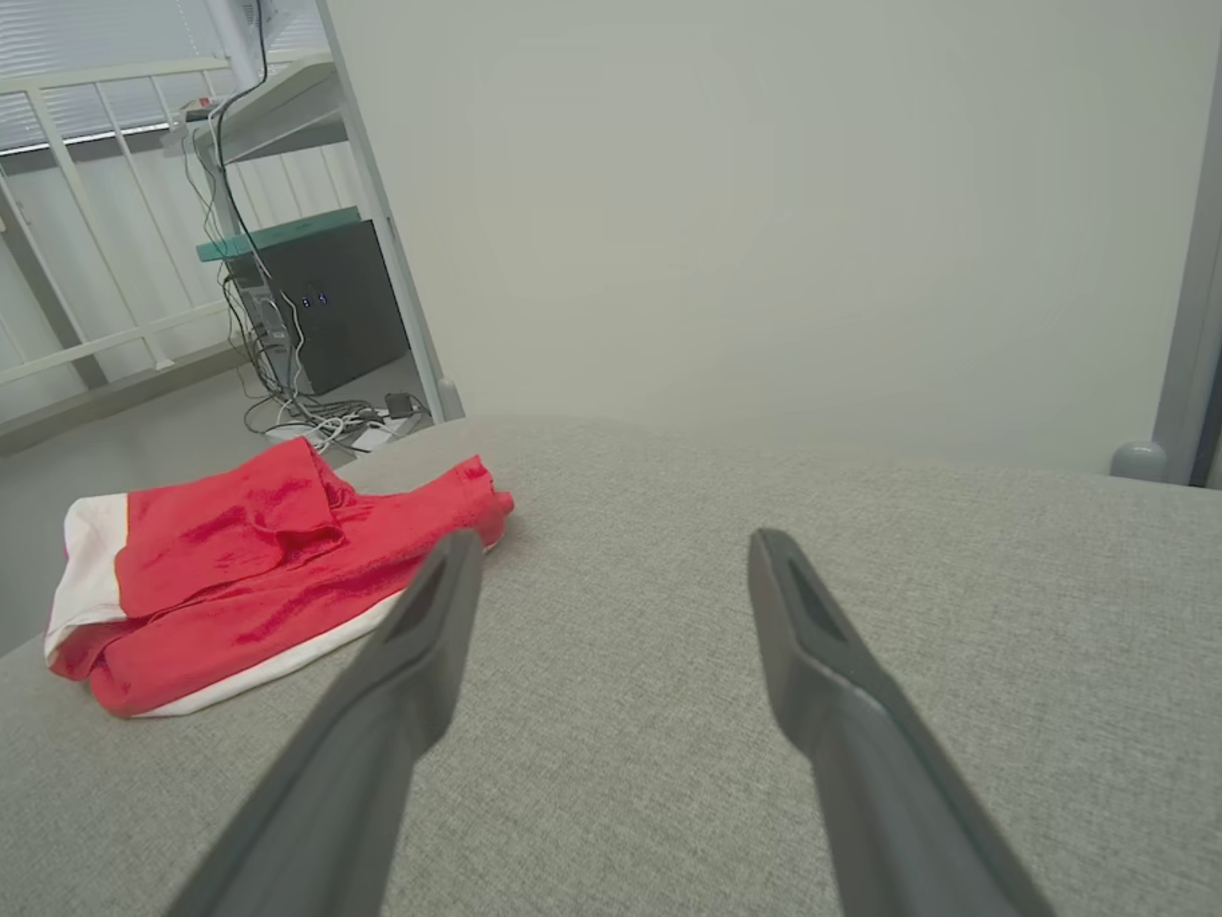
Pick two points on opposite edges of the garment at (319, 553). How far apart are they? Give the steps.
True size ≈ 23.8 cm
Edges: (45, 630), (513, 500)
Size in pixels = √((513 - 45)² + (630 - 500)²) = 486 px
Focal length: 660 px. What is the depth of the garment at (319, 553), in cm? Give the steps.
Depth = focal length × true size / size in pixels = 660 × 23.8 / 486 = 32.3 cm
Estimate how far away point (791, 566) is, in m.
0.094
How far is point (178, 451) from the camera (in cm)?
214.6
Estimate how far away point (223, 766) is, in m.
0.250
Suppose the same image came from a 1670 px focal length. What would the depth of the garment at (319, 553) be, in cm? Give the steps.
Depth = focal length × true size / size in pixels = 1670 × 23.8 / 486 = 81.8 cm
